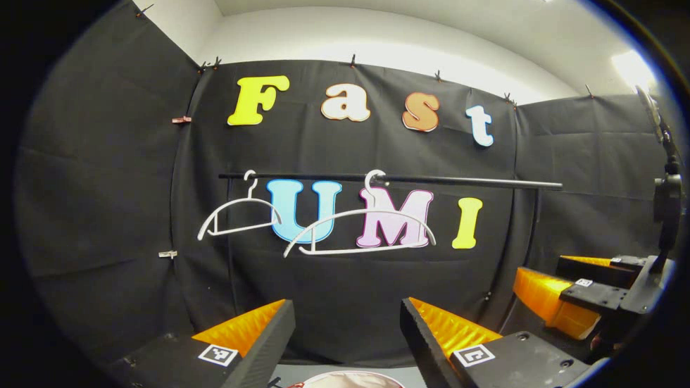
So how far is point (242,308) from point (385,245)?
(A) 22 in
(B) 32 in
B
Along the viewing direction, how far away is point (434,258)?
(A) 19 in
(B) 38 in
B
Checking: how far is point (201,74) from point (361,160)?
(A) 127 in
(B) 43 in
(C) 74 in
B
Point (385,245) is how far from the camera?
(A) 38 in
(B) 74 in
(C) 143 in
A
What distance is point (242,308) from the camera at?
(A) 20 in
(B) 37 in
B
